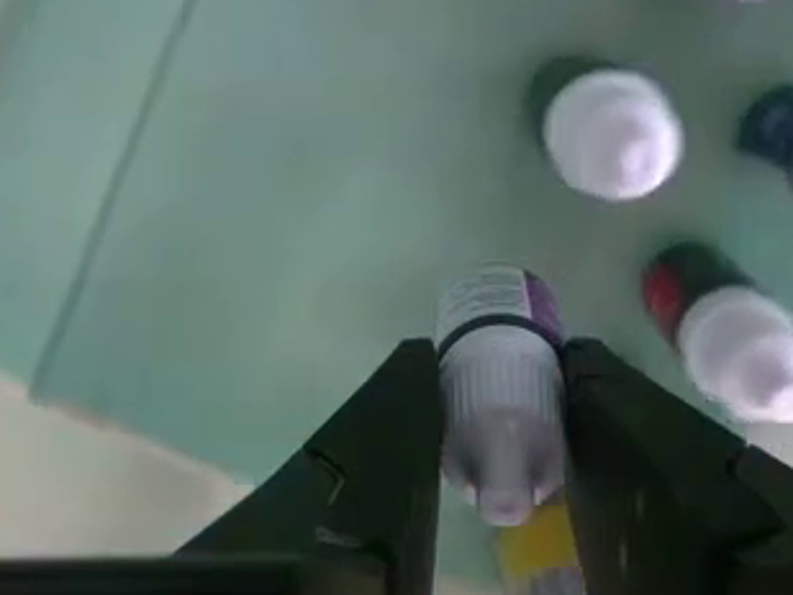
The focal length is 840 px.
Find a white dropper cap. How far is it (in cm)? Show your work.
Position in the image: (612, 132)
Endpoints: (554, 165), (671, 106)
Size in pixels = √((671 − 554)² + (165 − 106)²) = 131 px
Real size ≈ 1.8 cm
Distance from the camera = focal length × real size ÷ size in pixels = 840 × 1.8 ÷ 131 = 11.5 cm
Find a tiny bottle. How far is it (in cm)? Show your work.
Position in the image: (727, 326)
Endpoints: (691, 375), (769, 297)
Size in pixels = √((769 − 691)² + (375 − 297)²) = 110 px
Real size ≈ 1.8 cm
Distance from the camera = focal length × real size ÷ size in pixels = 840 × 1.8 ÷ 110 = 13.7 cm
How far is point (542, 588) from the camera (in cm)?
15.3
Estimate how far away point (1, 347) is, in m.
0.17
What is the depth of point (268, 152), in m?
0.16
